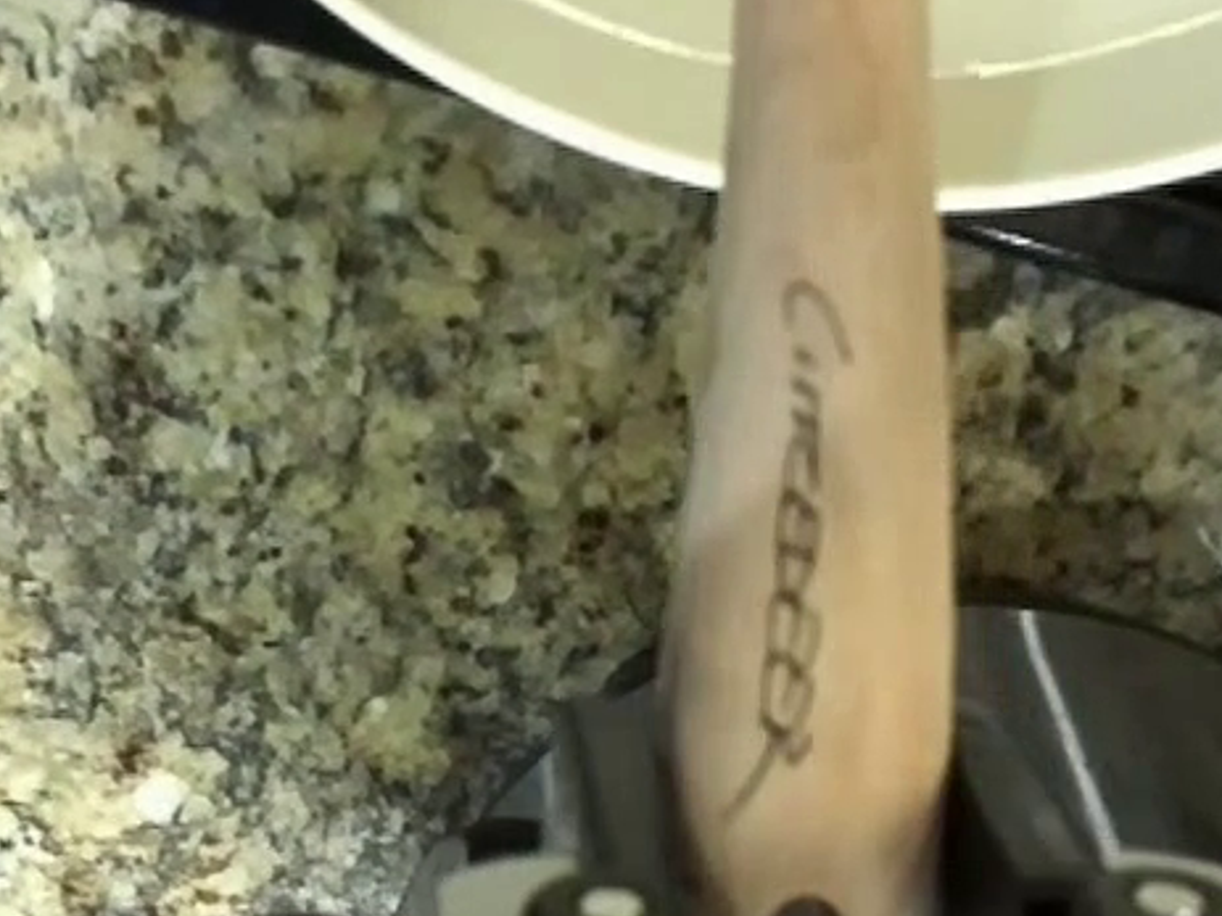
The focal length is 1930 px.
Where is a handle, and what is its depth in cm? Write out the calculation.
Position in the image: (814, 626)
Opposite edges: (692, 415), (948, 415)
Span in the image = 948 - 692 = 256 px
Physical span ≈ 2.1 cm
Depth = focal length · physical span / span in the image = 1930 · 2.1 / 256 = 15.8 cm
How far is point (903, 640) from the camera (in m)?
0.15
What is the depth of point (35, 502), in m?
0.46
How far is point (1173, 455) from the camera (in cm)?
44.1
